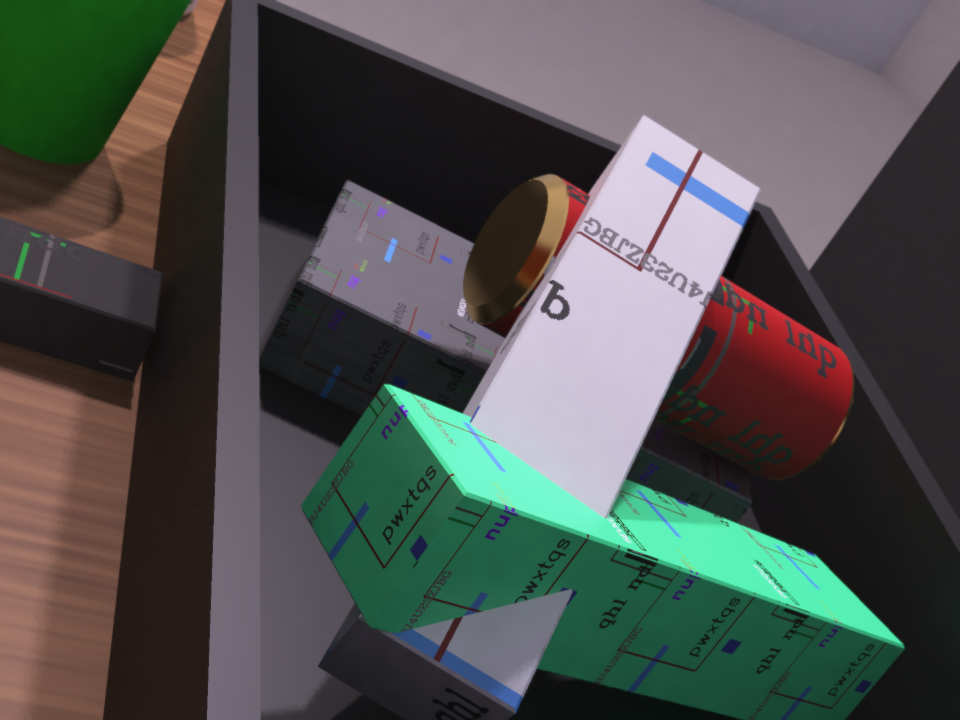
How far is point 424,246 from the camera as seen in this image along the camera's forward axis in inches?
20.39

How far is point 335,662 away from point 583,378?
0.321ft

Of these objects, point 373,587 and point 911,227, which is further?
point 911,227

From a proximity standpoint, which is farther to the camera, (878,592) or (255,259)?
(878,592)

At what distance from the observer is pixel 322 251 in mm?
478

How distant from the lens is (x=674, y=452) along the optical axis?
48.3 centimetres

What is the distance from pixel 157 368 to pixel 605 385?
140mm

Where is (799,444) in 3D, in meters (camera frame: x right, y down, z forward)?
(0.107, 0.028, 0.467)

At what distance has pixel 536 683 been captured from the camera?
414mm

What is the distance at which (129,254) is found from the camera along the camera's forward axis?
0.499 meters

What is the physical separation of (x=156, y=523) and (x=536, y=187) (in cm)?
16.4

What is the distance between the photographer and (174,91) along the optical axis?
0.619 metres

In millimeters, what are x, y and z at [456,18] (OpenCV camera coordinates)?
(-51, -740, 3013)

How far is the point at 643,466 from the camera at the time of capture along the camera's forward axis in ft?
1.571

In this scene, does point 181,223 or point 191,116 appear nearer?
point 181,223

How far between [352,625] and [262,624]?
6.3cm

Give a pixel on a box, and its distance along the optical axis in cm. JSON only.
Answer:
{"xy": [571, 405], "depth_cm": 36.5}

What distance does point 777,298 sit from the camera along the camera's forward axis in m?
0.589
